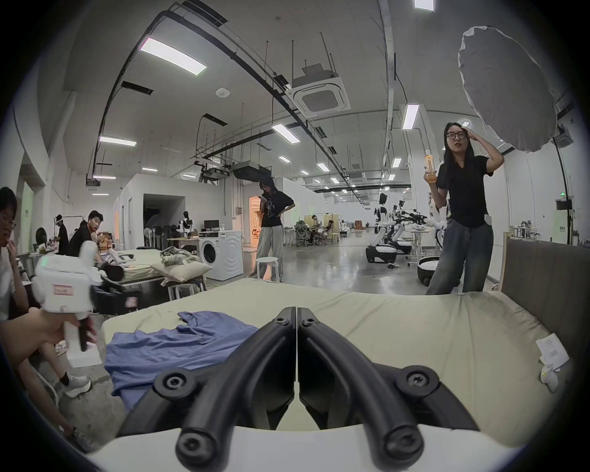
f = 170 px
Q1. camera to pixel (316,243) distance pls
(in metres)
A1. around 7.562 m

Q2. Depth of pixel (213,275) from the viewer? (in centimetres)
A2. around 281.4 cm

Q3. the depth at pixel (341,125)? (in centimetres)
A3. around 628.9 cm

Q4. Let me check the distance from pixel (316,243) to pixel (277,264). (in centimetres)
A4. around 536.3 cm

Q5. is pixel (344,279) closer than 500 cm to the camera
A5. yes

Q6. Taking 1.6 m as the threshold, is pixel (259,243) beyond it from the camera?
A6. yes

